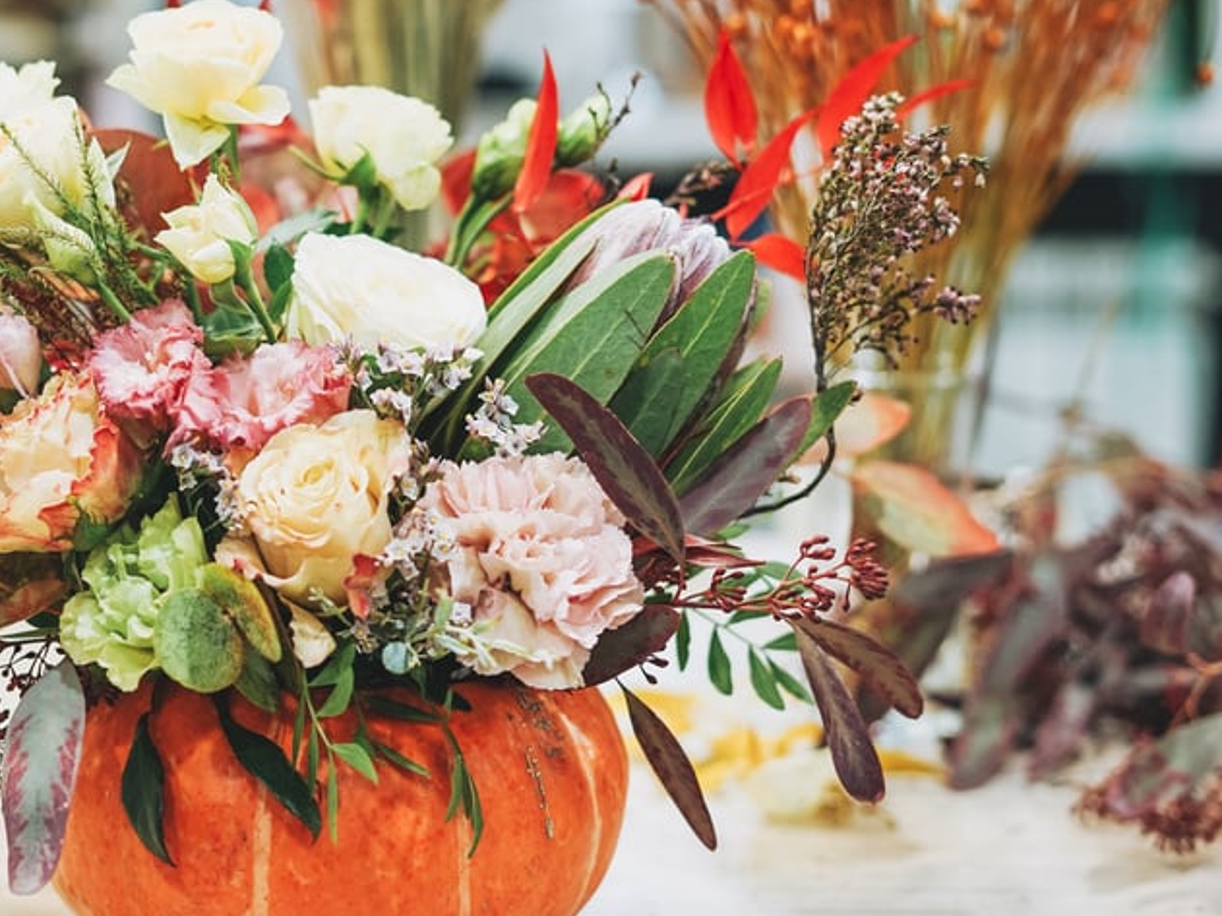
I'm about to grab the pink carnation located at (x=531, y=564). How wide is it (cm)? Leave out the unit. 7.1
